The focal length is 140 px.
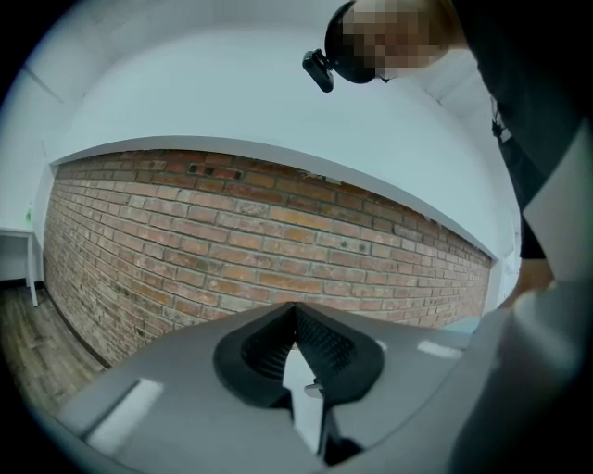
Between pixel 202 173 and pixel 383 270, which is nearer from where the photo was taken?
pixel 202 173

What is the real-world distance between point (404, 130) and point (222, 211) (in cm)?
85.0

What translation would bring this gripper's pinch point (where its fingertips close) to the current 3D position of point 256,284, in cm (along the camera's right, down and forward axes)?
(-14.3, 10.8, 33.6)

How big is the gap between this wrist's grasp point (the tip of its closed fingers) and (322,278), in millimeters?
397

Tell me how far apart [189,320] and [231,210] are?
43.7 cm

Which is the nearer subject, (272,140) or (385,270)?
(272,140)

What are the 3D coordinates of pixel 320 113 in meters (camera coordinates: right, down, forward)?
(0.079, -0.415, 0.377)

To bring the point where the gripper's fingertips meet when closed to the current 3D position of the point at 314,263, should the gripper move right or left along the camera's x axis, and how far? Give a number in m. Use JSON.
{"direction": "right", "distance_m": 0.055}

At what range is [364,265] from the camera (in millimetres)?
518

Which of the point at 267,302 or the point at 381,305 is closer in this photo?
the point at 267,302

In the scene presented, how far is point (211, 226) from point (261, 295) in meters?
0.293

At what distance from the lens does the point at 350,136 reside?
38.8 cm

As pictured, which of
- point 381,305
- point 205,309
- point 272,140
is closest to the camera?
point 272,140

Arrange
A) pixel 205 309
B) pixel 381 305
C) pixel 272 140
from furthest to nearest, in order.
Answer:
pixel 381 305 → pixel 205 309 → pixel 272 140

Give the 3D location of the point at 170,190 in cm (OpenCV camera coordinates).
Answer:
(-48.3, -17.8, 41.3)

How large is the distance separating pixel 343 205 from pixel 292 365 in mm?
601

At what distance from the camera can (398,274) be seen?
548mm

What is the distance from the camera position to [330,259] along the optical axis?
49.5 centimetres

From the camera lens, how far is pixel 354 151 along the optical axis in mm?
385

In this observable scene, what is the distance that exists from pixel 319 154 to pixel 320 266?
0.364 metres

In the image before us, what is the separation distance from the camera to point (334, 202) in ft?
1.678

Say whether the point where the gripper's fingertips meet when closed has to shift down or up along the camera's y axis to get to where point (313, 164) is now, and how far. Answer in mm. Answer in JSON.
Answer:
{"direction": "up", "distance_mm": 280}

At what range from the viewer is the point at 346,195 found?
1.713 ft

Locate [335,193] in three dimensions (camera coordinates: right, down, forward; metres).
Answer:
(0.151, -0.164, 0.514)

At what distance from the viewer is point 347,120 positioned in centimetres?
39.3

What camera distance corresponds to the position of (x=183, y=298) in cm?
40.0

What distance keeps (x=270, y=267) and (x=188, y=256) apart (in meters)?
0.291
